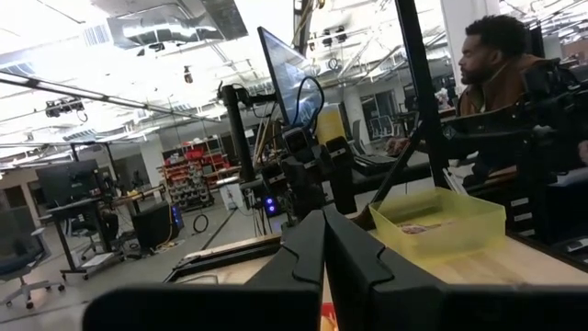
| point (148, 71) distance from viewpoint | 4770 millimetres |
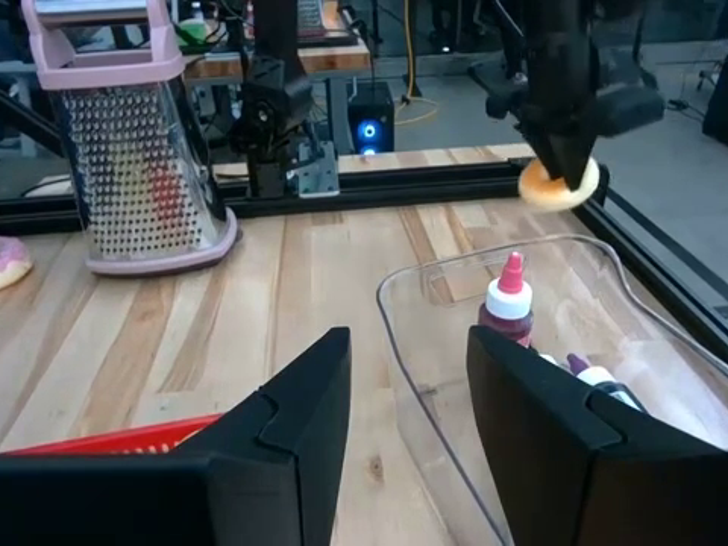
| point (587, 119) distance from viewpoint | 413 millimetres |
